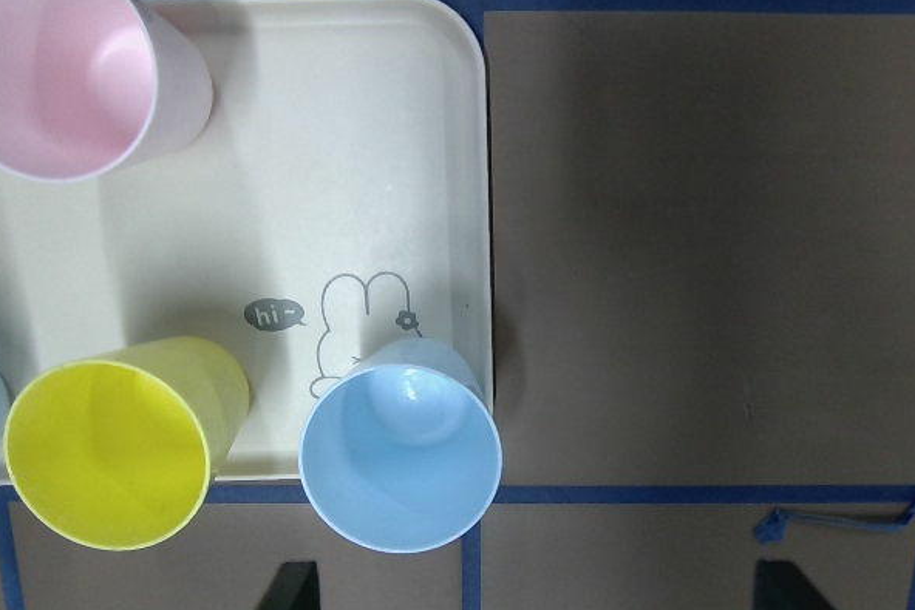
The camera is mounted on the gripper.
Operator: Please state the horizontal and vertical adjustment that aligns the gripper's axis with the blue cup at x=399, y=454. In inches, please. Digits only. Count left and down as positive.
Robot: 2.1, 0.8
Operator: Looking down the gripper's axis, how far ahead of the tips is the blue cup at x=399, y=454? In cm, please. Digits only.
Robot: 16.2
